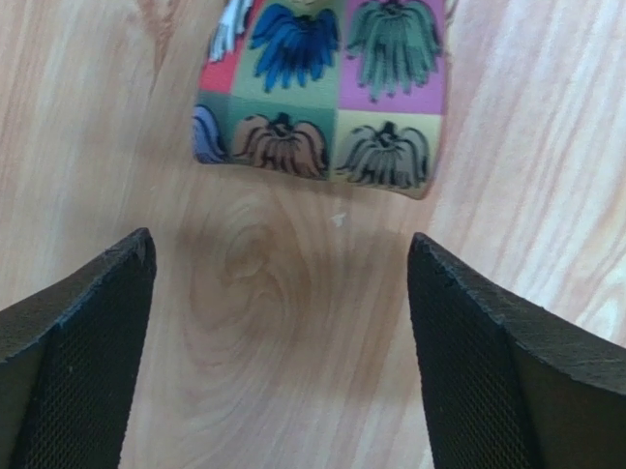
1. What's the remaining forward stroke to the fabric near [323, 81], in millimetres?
approximately 14 millimetres
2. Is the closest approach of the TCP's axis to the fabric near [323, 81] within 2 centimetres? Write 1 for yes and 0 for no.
0
